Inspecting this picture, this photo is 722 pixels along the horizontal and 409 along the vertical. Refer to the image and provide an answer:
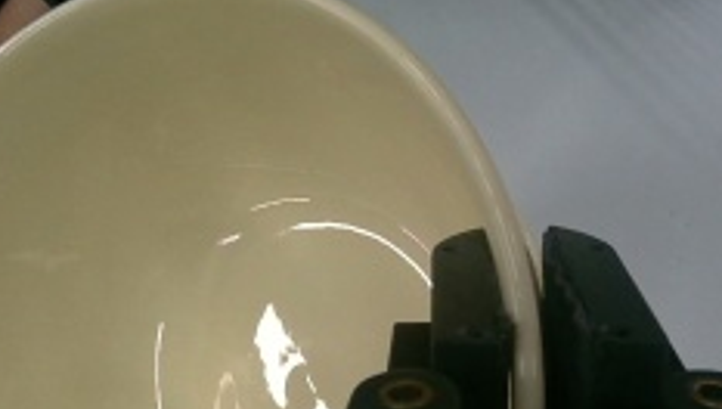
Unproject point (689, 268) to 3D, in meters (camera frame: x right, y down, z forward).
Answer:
(0.096, 0.018, 0.186)

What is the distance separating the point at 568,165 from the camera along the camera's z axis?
0.218 meters

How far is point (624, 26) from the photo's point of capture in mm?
226

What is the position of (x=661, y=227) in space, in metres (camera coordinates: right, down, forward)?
(0.091, 0.007, 0.194)

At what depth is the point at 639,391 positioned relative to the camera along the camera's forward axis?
0.228ft

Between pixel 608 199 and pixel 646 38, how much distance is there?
5.9cm

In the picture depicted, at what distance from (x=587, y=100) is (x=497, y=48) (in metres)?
0.044

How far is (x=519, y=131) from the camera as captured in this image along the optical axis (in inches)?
9.17

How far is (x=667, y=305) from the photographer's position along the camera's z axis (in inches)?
7.28

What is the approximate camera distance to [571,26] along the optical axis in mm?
237

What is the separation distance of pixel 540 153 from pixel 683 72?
5.3 centimetres

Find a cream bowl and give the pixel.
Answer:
[159,308]

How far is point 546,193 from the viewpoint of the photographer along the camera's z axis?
219 mm

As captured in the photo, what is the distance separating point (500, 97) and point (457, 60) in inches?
1.04

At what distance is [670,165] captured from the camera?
0.200 meters
